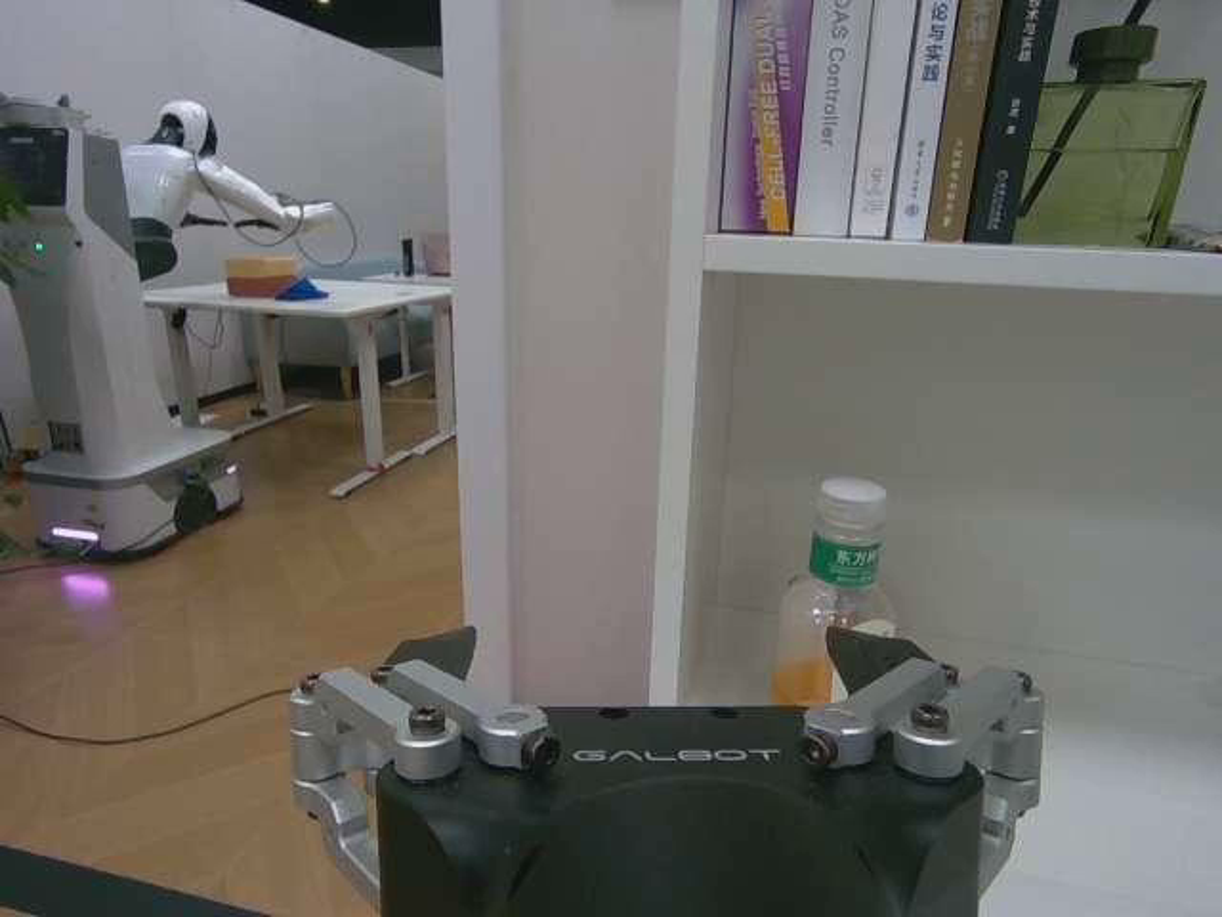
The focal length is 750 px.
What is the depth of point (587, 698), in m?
0.814
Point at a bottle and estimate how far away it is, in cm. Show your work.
Pixel: (837, 593)
Edges: (788, 588), (885, 598)
Size in pixels = √((885 − 788)² + (598 − 588)²) = 98 px
Actual size ≈ 5.8 cm
Distance from the camera = focal length × actual size / size in pixels = 750 × 5.8 / 98 = 44.4 cm
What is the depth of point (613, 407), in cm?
70.1
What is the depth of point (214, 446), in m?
2.610
